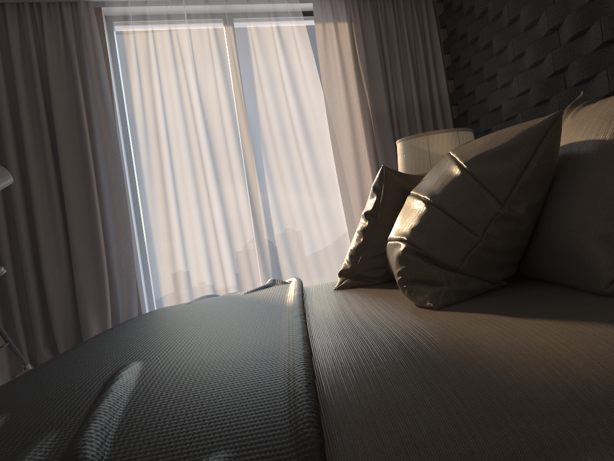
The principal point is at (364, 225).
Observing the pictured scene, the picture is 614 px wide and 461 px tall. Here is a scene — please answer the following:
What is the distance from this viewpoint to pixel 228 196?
368 centimetres

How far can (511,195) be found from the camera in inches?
47.3

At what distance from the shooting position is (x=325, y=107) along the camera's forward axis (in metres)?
3.95

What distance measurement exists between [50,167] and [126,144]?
470 millimetres

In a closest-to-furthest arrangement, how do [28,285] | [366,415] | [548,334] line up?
[366,415] → [548,334] → [28,285]

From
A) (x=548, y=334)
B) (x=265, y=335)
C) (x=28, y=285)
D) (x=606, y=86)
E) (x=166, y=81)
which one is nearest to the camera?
(x=548, y=334)

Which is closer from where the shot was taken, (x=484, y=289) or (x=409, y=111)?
(x=484, y=289)

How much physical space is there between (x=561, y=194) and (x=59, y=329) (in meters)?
3.16

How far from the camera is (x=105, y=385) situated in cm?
86

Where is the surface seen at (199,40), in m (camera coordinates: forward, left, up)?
(3.68, 1.15, 1.29)

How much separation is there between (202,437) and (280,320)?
542 millimetres

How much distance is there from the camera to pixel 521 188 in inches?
47.2

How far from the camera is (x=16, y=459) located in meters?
0.63

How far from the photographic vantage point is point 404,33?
4083 mm

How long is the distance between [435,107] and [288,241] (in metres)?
1.55

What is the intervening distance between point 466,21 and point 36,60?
280 cm

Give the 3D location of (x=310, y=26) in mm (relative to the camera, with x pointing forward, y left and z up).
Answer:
(20630, 2108, 7757)

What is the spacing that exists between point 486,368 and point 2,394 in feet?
2.80

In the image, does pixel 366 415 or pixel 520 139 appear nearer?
pixel 366 415

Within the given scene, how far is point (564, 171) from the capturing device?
120 cm

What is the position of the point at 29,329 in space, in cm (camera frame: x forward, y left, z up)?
(329, 210, -65)

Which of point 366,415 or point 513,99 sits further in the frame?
point 513,99

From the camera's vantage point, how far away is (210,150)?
146 inches
